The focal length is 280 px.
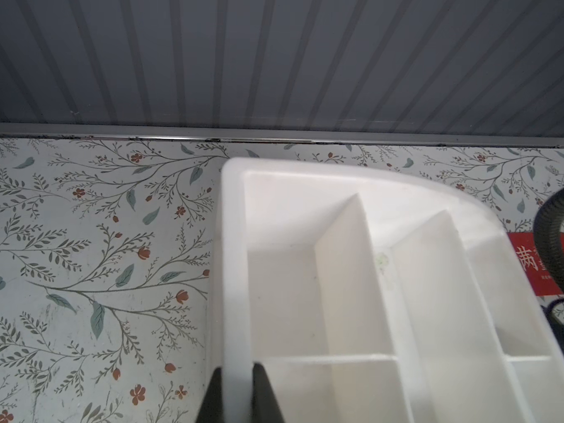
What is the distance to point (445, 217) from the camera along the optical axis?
180 mm

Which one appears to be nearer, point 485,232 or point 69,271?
point 485,232

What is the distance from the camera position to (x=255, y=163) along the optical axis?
5.31 inches

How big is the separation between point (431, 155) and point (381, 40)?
0.222 m

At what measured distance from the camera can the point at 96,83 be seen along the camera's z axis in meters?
0.369

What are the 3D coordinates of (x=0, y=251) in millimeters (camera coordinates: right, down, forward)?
(-347, 46, 288)

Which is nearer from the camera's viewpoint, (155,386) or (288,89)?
(155,386)

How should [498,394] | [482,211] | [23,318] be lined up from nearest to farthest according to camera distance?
1. [498,394]
2. [482,211]
3. [23,318]

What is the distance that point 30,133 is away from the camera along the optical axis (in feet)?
1.208

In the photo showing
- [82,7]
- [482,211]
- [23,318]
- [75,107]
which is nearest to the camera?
[482,211]

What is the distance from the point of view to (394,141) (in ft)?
1.778

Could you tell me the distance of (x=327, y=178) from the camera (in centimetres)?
14.9

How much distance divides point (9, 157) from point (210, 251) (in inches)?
12.50

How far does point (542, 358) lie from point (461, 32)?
1.377 ft

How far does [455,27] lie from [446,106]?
0.148 m

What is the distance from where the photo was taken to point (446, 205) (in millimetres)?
179

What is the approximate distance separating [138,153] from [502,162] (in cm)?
63.9

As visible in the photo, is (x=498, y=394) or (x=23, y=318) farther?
(x=23, y=318)

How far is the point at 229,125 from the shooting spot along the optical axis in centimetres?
48.4

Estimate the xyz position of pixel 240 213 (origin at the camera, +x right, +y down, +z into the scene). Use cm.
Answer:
(-1.8, 0.1, 11.3)

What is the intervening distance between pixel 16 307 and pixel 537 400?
1.439 feet

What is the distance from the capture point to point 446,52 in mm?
453

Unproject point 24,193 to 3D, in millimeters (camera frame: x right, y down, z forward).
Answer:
(-350, -24, 326)
